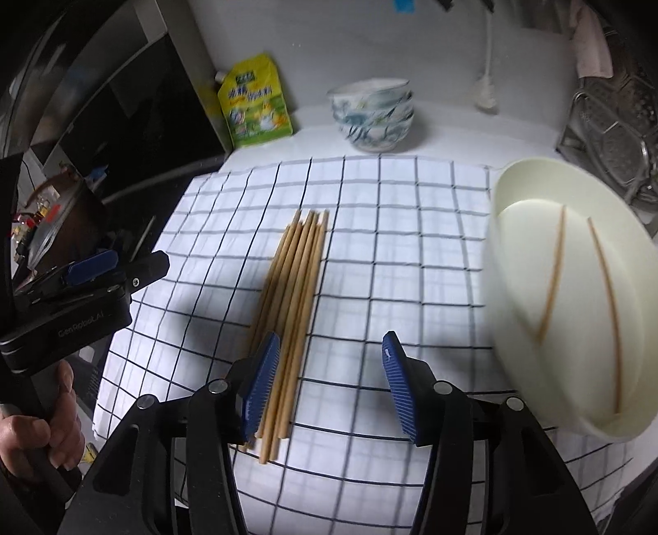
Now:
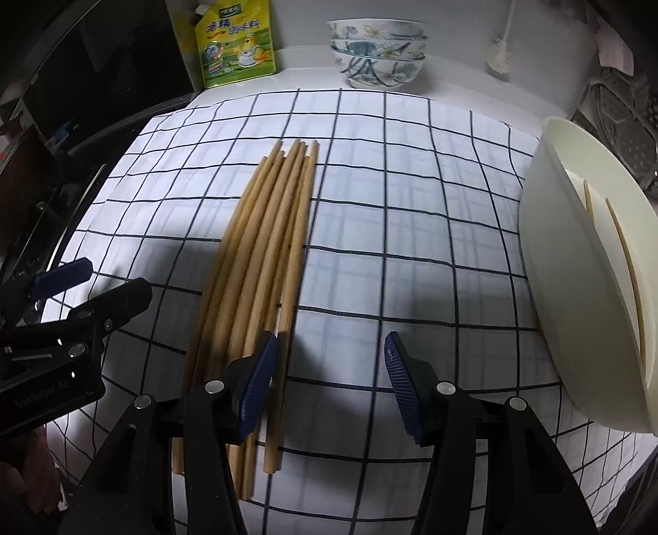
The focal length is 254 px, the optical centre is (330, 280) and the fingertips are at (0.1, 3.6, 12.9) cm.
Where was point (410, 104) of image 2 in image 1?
[400, 165]
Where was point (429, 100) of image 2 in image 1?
[416, 158]
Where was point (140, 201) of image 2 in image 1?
[195, 256]
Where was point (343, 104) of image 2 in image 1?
[346, 172]
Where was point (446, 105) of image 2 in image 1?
[430, 160]
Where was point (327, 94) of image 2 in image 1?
[333, 163]
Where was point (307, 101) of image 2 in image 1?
[318, 171]
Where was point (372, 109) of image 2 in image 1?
[369, 174]
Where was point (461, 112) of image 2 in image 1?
[443, 165]
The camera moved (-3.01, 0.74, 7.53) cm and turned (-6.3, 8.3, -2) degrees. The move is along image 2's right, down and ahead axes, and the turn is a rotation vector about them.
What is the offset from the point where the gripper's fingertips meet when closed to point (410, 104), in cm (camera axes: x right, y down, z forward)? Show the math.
Match in image 1: (400, 165)
Lens distortion: too large to triangulate
Depth ≈ 20.5 cm
Right of the camera ≈ 8.3 cm
Down from the camera ≈ -18.1 cm
Offset = (right, down, depth) - fingertips = (8.3, -18.1, 20.5) - (0.1, 3.6, 12.9) = (8.2, -21.7, 7.6) cm
Between the fingers? no
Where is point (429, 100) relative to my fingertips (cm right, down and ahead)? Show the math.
Match in image 1: (416, 158)
Lens distortion: too large to triangulate
Depth ≈ 20.1 cm
Right of the camera ≈ 10.3 cm
Down from the camera ≈ -18.9 cm
Offset = (right, down, depth) - fingertips = (10.3, -18.9, 20.1) - (0.1, 3.6, 12.9) = (10.2, -22.5, 7.2) cm
Between the fingers? no
